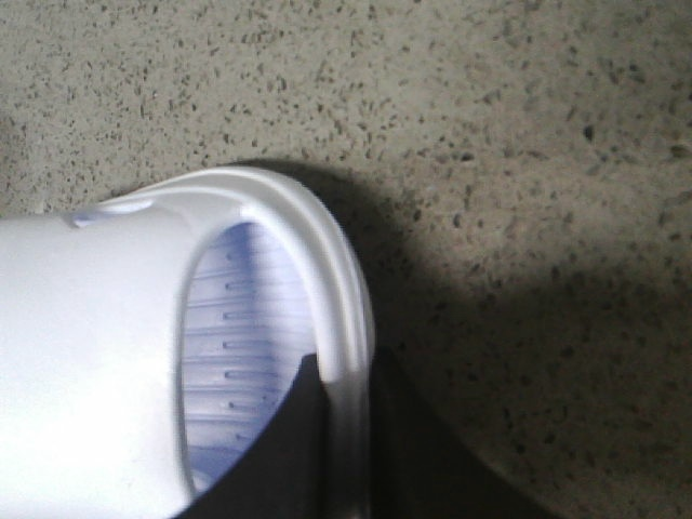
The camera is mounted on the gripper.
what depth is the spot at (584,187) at Estimated at 11.1 cm.
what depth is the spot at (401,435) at Estimated at 8.0 cm.
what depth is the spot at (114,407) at Estimated at 12.8 cm.
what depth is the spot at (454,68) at Estimated at 12.6 cm.
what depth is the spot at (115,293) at Estimated at 13.4 cm.
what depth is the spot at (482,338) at Estimated at 12.3 cm.
